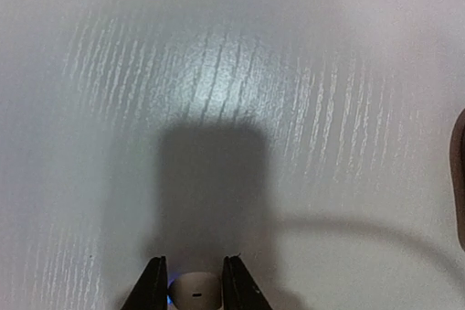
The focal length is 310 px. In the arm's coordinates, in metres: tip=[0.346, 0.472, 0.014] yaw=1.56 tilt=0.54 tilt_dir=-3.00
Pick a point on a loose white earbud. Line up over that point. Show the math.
Loose white earbud: at (195, 293)
Where the gripper would land: (194, 270)
Error right in the image ≈ 0.001 m
Error up in the image ≈ -0.004 m
Image right, in the arm's axes = (cos(yaw), sin(yaw)) = (cos(1.56), sin(1.56)) = (0.011, 1.000)
Image up, in the arm's axes = (-sin(yaw), cos(yaw)) = (-1.000, 0.011)
Move = error right × image right + error up × image up = 0.001 × (0.011, 1.000) + (-0.004) × (-1.000, 0.011) = (0.004, 0.001) m
Target = tip + move = (0.346, 0.472) + (0.004, 0.001) = (0.350, 0.473) m
Distance to move = √(0.004² + 0.001²) = 0.004 m
Already lined up (within 0.02 m)? 0.004 < 0.02, so yes
